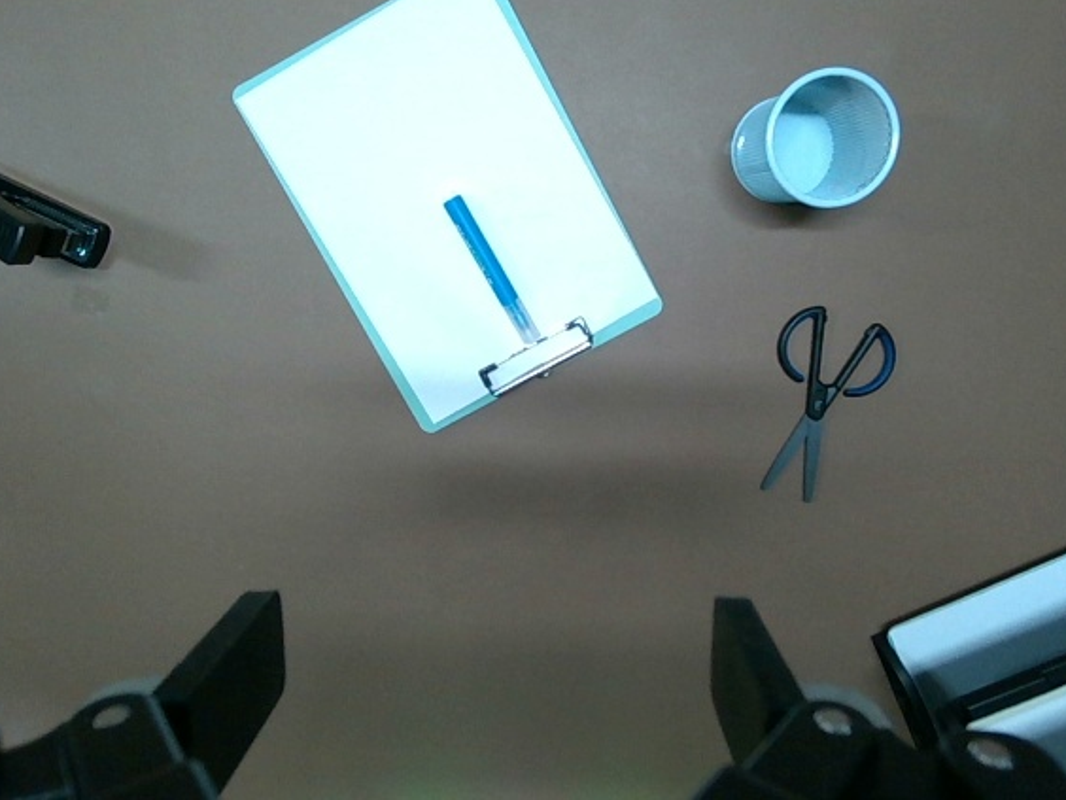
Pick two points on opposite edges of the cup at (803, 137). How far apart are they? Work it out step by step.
True size ≈ 11.5 cm
Edge pixels: (734, 137), (898, 137)
Apparent size = 898 - 734 = 164 px
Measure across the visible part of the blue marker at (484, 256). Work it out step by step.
True size ≈ 12.9 cm
Edge pixels: (452, 200), (534, 342)
Apparent size = √((534 - 452)² + (342 - 200)²) = 164 px
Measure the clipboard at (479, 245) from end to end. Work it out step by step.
True size ≈ 30.7 cm
Edge pixels: (355, 21), (549, 370)
Apparent size = √((549 - 355)² + (370 - 21)²) = 399 px
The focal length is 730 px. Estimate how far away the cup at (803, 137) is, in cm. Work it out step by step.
Depth = focal length × true size / apparent size = 730 × 11.5 / 164 = 51.2 cm
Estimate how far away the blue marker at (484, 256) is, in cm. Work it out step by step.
Depth = focal length × true size / apparent size = 730 × 12.9 / 164 = 57.4 cm
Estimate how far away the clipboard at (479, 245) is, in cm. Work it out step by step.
Depth = focal length × true size / apparent size = 730 × 30.7 / 399 = 56.2 cm
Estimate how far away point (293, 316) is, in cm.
58.9
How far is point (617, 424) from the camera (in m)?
0.606
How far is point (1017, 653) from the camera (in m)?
0.616
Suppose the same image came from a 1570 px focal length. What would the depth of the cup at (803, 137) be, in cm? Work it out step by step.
Depth = focal length × true size / apparent size = 1570 × 11.5 / 164 = 110.1 cm
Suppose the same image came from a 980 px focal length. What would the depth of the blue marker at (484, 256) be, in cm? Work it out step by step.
Depth = focal length × true size / apparent size = 980 × 12.9 / 164 = 77.1 cm
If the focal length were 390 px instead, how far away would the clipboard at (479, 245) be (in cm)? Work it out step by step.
Depth = focal length × true size / apparent size = 390 × 30.7 / 399 = 30.0 cm
